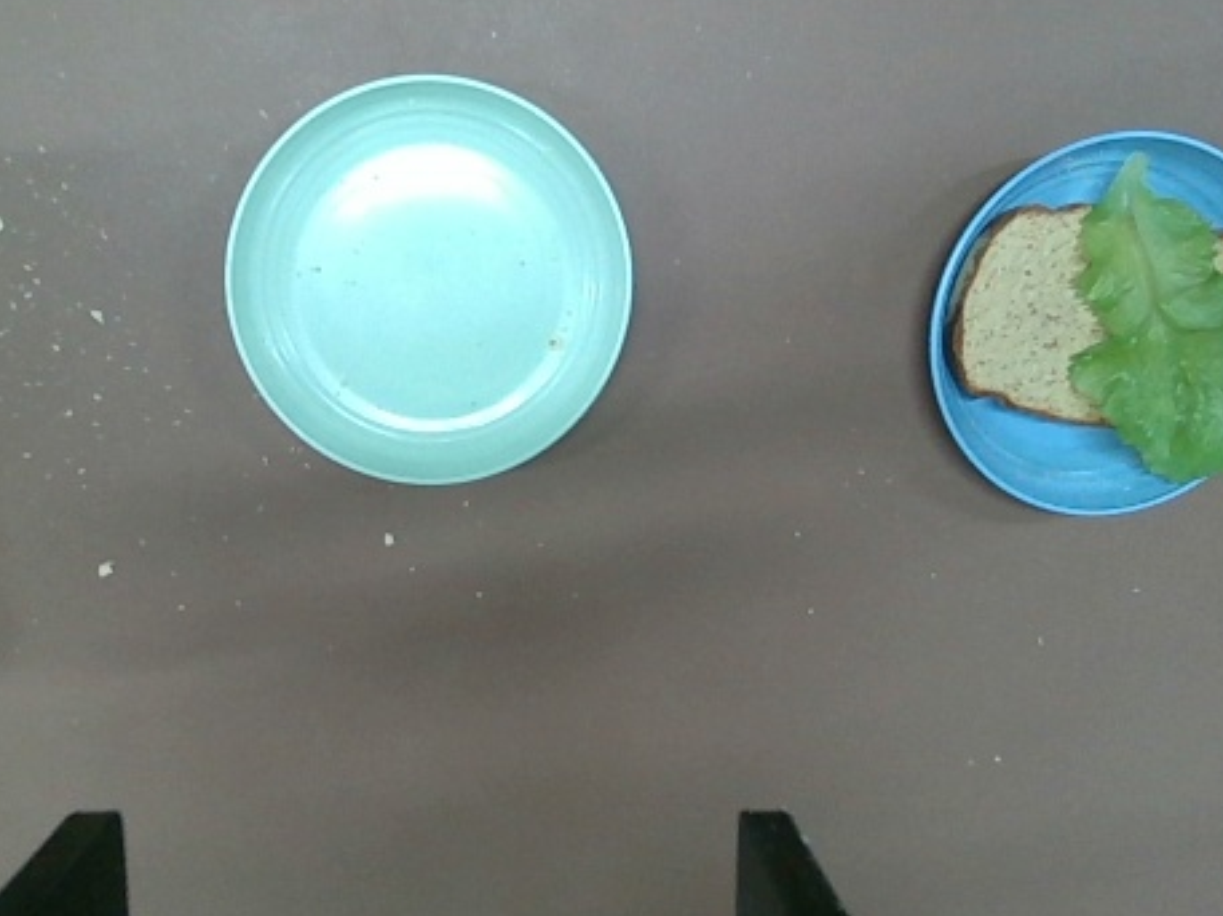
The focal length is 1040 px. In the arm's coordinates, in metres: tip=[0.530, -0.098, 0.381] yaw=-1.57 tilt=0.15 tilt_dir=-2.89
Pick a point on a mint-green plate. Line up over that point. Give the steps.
Mint-green plate: at (432, 279)
Where the gripper would land: (453, 391)
Offset right in the picture ≈ -0.010 m
Offset up in the picture ≈ 0.057 m
Picture right, in the arm's axes = (cos(yaw), sin(yaw)) = (cos(-1.57), sin(-1.57)) = (0.001, -1.000)
Picture up, in the arm's axes = (-sin(yaw), cos(yaw)) = (1.000, 0.001)
Move = offset right * picture right + offset up * picture up = -0.010 * (0.001, -1.000) + 0.057 * (1.000, 0.001) = (0.057, 0.010) m
Goal = tip + move = (0.530, -0.098) + (0.057, 0.010) = (0.587, -0.088) m
Distance to move = sqrt(0.057^2 + 0.010^2) = 0.058 m
Lined up to begin with (within 0.02 m)? 0.058 >= 0.02, so no
